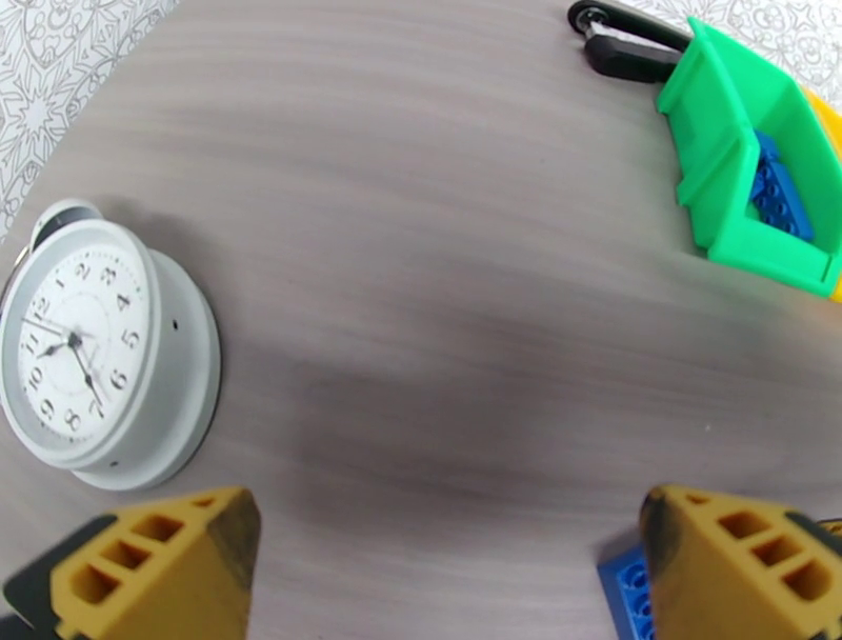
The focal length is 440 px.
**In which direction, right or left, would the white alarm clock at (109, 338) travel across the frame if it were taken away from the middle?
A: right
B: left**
B

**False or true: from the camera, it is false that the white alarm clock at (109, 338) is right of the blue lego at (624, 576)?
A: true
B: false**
A

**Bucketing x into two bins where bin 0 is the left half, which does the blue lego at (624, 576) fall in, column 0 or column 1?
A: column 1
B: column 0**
A

